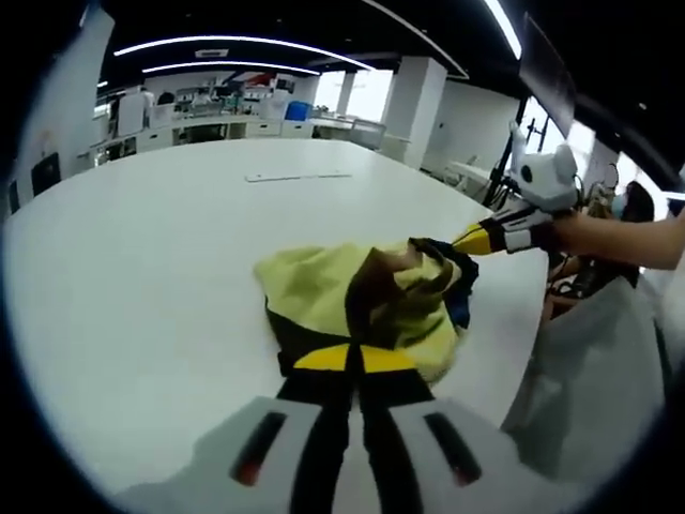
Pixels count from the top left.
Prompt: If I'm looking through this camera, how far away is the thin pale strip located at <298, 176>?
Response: roughly 0.528 m

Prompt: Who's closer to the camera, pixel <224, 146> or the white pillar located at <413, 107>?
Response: pixel <224, 146>

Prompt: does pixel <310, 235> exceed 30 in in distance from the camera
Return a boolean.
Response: false

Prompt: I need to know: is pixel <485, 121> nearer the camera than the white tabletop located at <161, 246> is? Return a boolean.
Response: false

